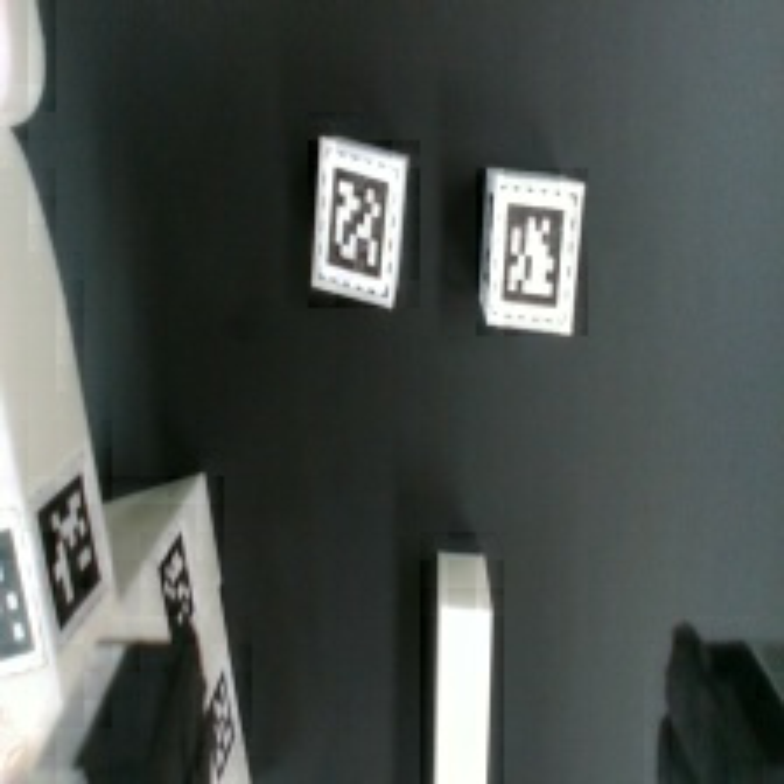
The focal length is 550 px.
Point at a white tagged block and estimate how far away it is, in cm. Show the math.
Pixel: (362, 201)
Edge pixels: (317, 219), (401, 225)
Size in pixels = √((401 − 317)² + (225 − 219)²) = 84 px
True size ≈ 3.1 cm
Distance = focal length × true size ÷ size in pixels = 550 × 3.1 ÷ 84 = 20.3 cm
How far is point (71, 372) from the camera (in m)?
0.166
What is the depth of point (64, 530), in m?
0.159
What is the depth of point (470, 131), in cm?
22.4
